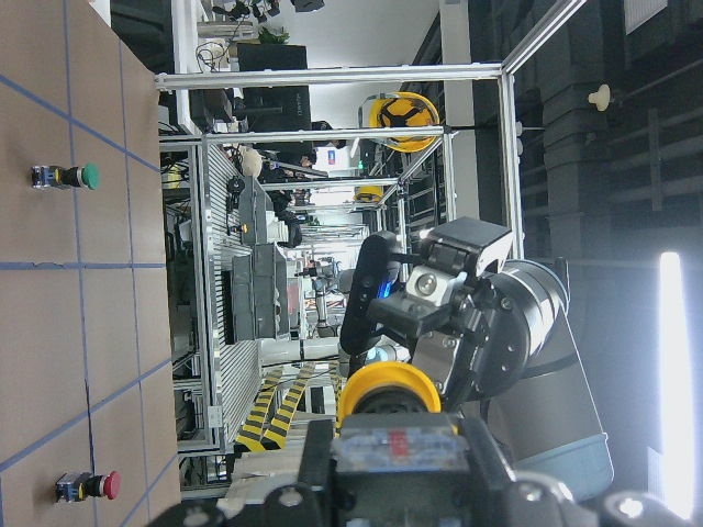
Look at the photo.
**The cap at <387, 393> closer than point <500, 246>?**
Yes

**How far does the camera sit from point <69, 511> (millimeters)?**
749 millimeters

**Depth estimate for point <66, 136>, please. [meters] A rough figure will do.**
0.81 meters

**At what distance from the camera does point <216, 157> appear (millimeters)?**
2143 millimeters

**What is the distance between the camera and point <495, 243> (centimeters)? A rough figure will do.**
24 centimeters

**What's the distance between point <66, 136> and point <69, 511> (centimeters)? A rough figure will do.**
58 centimeters

